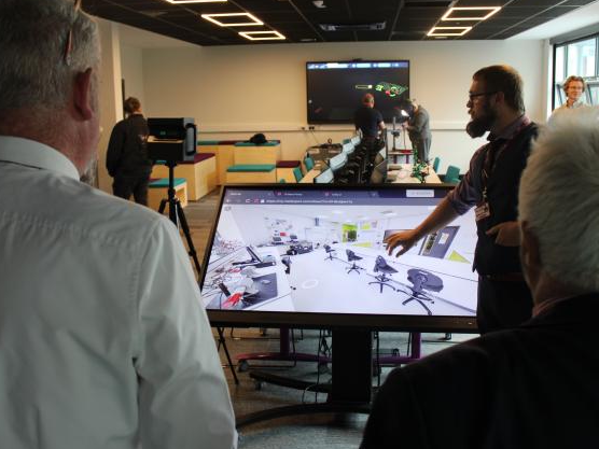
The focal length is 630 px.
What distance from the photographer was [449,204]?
252cm

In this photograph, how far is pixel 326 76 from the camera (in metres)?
14.1

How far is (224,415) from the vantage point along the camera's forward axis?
3.09 ft

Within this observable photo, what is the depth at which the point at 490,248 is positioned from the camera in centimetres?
237

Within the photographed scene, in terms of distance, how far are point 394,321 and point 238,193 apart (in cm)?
89

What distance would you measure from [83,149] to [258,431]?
230cm

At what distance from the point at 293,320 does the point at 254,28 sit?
9.53m

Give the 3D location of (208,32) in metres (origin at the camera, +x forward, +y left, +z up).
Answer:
(11.52, 1.66, 3.51)

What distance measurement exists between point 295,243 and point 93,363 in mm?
1765

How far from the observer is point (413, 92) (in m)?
14.2

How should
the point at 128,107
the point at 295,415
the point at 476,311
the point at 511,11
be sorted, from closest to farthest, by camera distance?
1. the point at 476,311
2. the point at 295,415
3. the point at 128,107
4. the point at 511,11

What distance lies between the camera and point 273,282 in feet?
8.28

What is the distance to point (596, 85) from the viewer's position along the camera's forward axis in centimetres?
1110

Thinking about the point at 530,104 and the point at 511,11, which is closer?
the point at 511,11

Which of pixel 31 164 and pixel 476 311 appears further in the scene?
pixel 476 311

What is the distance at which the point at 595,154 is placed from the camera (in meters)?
0.85

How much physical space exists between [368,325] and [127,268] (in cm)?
161

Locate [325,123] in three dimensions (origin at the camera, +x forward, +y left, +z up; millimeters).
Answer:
(14364, -603, 2310)

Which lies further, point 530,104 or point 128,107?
point 530,104

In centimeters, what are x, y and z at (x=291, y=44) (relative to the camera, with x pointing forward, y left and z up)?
(1423, 18, 406)

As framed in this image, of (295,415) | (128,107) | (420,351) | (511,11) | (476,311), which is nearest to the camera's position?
(476,311)

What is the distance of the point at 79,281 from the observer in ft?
2.82

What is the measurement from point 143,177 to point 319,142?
310 inches
